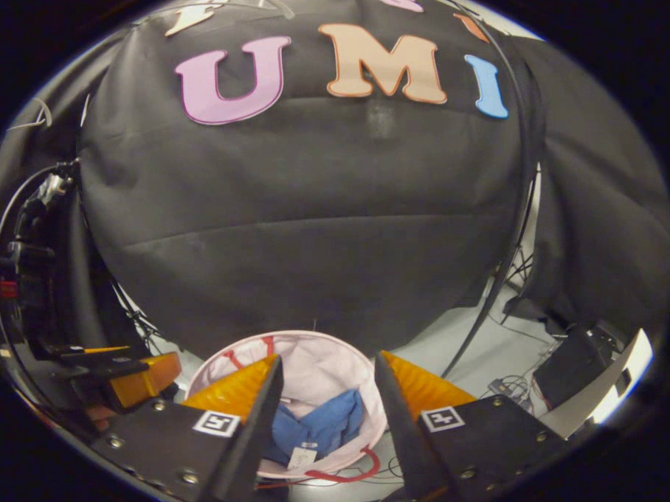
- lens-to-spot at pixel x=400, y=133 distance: 510 millimetres
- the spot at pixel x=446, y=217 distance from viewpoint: 643 millimetres
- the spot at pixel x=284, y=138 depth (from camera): 479 millimetres
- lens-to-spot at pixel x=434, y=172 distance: 572 millimetres
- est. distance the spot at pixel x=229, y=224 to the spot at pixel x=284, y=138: 271 millimetres
